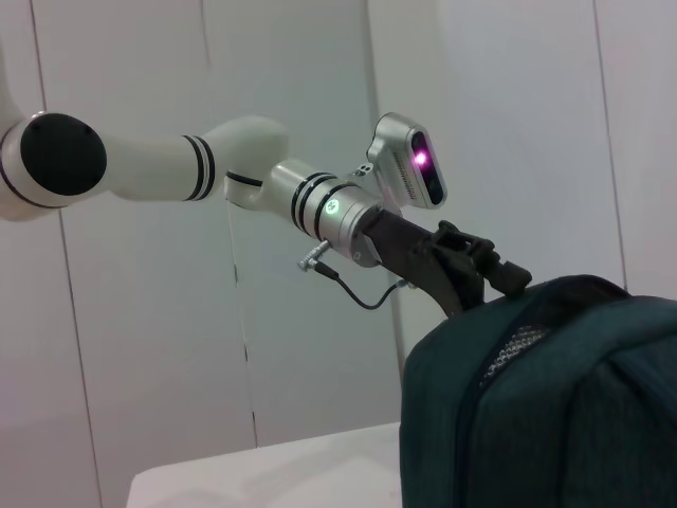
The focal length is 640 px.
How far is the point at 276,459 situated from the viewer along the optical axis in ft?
2.455

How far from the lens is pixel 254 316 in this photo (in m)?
1.535

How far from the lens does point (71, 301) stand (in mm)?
1478

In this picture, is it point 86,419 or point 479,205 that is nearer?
point 479,205

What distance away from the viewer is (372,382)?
1579 millimetres

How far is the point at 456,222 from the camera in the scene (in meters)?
1.153

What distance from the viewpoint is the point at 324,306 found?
155.6 centimetres

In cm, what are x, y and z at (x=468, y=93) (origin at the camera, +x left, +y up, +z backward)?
(-19.8, 26.4, -103.8)

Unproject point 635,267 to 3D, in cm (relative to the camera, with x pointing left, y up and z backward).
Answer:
(-33.2, -1.2, -74.0)

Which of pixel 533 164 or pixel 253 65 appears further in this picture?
pixel 253 65

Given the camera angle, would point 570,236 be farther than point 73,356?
No

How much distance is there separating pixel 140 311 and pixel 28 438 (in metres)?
0.382

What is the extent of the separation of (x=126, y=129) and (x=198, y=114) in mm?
166

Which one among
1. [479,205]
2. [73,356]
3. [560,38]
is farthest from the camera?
[73,356]

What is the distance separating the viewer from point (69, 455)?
1496mm

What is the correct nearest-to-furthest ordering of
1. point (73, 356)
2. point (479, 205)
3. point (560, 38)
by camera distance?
point (560, 38), point (479, 205), point (73, 356)

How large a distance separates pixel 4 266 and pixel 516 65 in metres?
1.183

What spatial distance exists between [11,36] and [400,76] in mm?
869

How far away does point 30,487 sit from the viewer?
4.885 feet

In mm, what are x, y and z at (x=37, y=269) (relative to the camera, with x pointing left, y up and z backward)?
(698, -28, -1465)

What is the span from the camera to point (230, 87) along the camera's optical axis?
59.21 inches

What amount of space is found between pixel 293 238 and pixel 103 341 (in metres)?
0.499

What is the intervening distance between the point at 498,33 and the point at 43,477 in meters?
1.360
